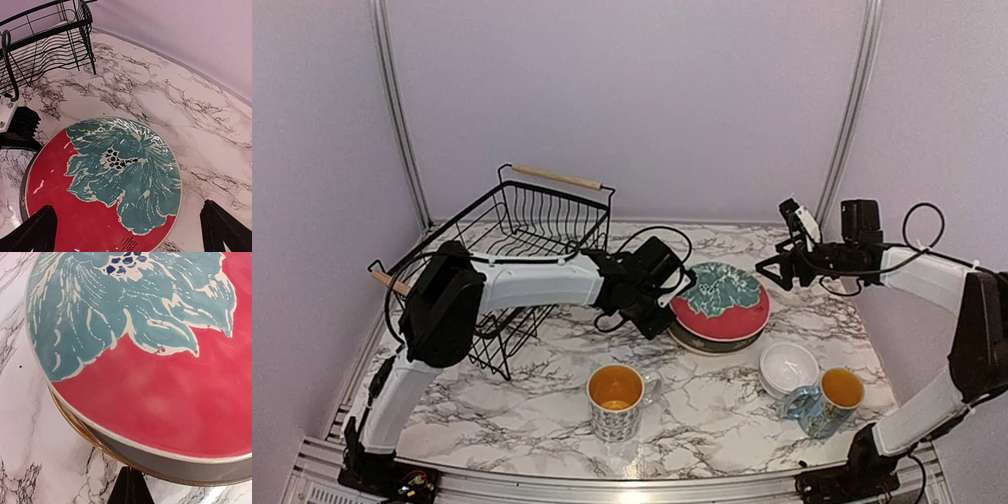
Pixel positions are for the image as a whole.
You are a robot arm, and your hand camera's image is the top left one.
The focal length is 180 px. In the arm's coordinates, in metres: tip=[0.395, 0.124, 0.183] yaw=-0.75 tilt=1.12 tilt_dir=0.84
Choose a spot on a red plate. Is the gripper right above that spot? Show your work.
Red plate: at (114, 178)
Where the gripper would land: (133, 230)
Error right in the image ≈ -0.024 m
Error up in the image ≈ 0.072 m
Image right, in the arm's axes = (cos(yaw), sin(yaw)) = (cos(-0.75), sin(-0.75)) = (0.732, -0.682)
Image up, in the arm's axes = (-sin(yaw), cos(yaw)) = (0.682, 0.732)
Move = error right × image right + error up × image up = -0.024 × (0.732, -0.682) + 0.072 × (0.682, 0.732) = (0.032, 0.069) m
Target = tip + move = (0.395, 0.124) + (0.032, 0.069) = (0.427, 0.193) m
Length of the move = √(0.032² + 0.069²) = 0.076 m
Lined up (within 0.02 m)? 0.076 ≥ 0.02, so no
